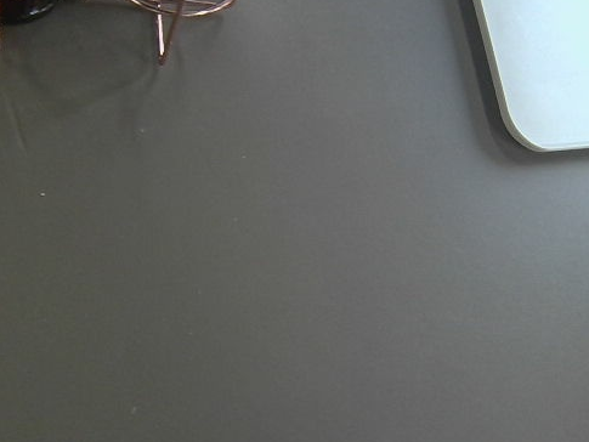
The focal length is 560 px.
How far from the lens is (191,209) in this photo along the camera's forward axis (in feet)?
1.087

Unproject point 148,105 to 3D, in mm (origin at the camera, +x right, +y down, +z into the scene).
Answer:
(-86, -69, 336)

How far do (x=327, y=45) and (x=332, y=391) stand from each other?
23.0cm

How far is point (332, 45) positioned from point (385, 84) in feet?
0.155

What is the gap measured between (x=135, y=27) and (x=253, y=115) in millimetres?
88

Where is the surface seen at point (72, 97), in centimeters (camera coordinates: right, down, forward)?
(-12.5, -7.0, 32.0)

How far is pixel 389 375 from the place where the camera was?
0.354 meters

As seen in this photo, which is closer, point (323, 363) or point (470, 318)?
point (323, 363)

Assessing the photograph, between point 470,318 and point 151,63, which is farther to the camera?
point 470,318

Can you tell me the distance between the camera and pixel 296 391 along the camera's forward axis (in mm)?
331

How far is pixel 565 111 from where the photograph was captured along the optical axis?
46.0cm

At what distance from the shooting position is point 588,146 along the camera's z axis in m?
0.452

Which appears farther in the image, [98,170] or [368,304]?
[368,304]

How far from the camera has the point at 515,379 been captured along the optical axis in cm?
38.8

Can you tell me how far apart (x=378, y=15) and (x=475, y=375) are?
26.5cm

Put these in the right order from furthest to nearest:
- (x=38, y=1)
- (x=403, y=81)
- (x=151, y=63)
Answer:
(x=403, y=81)
(x=151, y=63)
(x=38, y=1)

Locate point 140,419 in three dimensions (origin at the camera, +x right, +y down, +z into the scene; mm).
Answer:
(-80, 103, 298)

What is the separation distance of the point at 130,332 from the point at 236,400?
2.73 inches

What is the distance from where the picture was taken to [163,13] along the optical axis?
1.151 ft

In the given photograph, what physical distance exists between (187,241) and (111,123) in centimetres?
8.0

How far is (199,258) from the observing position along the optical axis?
0.327 meters

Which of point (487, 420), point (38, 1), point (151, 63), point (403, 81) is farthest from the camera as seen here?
point (403, 81)

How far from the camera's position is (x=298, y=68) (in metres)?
0.378
